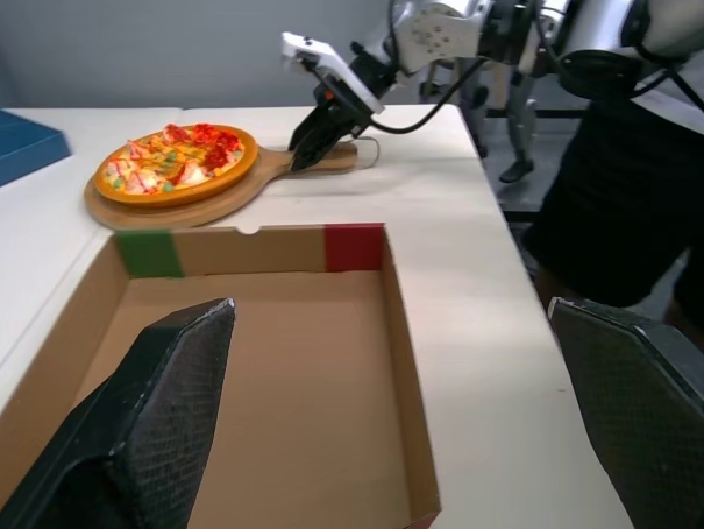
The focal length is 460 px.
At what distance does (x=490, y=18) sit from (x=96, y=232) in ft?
1.317

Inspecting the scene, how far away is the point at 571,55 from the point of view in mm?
358

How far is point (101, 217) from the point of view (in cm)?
42.6

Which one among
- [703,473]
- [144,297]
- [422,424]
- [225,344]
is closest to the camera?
[703,473]

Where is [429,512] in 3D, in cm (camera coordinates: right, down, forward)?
(3.5, 11.2, 20.4)

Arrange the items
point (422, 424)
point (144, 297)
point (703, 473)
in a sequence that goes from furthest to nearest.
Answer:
point (144, 297), point (422, 424), point (703, 473)

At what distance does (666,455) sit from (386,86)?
44.0 centimetres

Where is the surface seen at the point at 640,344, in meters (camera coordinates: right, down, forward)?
(0.045, 0.013, 0.071)

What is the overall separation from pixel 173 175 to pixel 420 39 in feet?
0.870

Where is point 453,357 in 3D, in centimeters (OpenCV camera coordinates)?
(6.9, 6.3, 31.1)

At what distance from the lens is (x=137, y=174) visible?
0.446 m

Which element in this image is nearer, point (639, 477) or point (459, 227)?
point (639, 477)

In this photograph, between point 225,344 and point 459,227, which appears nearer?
point 225,344

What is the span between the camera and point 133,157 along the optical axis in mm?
469

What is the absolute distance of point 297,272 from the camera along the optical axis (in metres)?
0.383

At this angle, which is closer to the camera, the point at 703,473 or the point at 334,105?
the point at 703,473

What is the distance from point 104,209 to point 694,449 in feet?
1.566

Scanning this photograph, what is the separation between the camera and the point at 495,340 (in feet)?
1.062

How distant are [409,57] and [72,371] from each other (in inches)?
14.93

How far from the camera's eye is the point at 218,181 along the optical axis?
17.41 inches

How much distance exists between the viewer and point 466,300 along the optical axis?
0.355 m

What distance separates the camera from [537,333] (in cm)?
33.0
